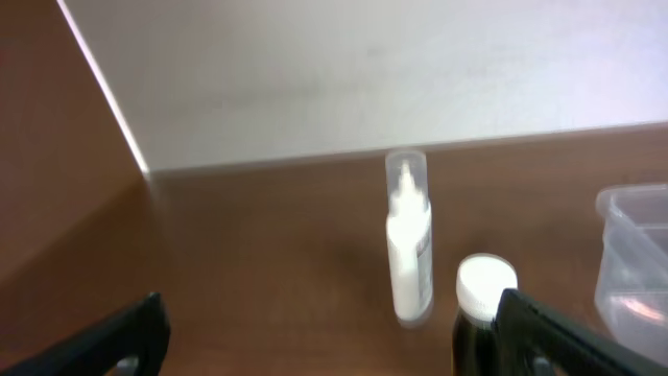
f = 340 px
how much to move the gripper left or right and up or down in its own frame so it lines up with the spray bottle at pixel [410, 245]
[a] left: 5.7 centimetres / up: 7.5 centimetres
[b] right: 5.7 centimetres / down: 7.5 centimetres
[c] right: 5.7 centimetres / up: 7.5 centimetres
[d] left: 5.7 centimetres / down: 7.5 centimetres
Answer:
b
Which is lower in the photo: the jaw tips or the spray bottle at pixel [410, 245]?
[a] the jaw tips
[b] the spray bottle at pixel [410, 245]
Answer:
a
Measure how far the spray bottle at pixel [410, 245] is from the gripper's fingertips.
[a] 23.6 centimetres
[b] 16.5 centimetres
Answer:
b
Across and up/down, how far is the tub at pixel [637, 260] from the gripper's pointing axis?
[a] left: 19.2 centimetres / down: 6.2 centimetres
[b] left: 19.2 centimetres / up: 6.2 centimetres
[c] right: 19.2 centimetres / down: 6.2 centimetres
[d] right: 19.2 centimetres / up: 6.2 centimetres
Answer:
c
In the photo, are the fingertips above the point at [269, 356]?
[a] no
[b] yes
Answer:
b
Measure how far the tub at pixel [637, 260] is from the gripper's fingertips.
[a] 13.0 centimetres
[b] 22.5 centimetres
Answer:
b
